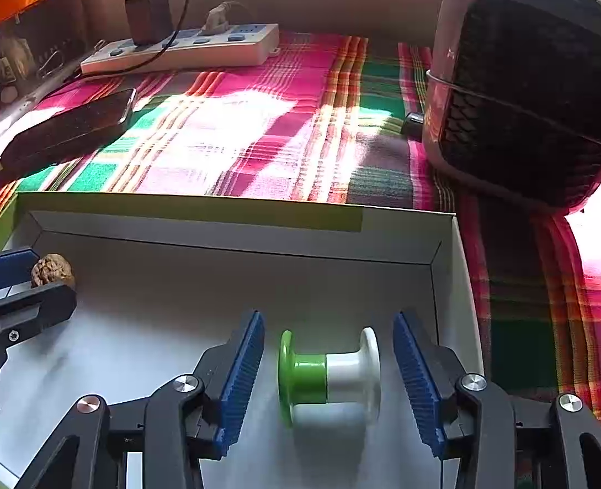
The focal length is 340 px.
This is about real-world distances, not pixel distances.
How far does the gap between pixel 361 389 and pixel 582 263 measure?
15.5 centimetres

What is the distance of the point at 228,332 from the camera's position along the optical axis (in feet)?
0.44

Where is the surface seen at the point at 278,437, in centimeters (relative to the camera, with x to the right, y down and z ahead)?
(-0.9, 7.0, 10.9)

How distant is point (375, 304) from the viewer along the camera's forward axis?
0.14 metres

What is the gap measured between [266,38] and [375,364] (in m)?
0.32

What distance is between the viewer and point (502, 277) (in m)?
0.15

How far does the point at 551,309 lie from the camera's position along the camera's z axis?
0.13 metres

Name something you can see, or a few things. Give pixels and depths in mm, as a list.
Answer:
- dark fan heater (532, 82): 116 mm
- walnut (51, 269): 129 mm

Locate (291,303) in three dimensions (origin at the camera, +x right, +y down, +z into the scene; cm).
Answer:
(-0.4, 2.5, 14.2)

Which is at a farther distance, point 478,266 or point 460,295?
point 478,266

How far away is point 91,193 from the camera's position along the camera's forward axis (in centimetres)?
14.4

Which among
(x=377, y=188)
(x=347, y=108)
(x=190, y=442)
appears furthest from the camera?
(x=347, y=108)

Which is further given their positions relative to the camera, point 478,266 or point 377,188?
point 377,188

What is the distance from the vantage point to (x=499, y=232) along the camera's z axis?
0.16 meters

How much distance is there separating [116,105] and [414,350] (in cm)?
29.6

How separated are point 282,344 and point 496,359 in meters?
0.09

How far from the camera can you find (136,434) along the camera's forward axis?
0.217 feet

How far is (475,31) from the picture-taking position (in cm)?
11.7
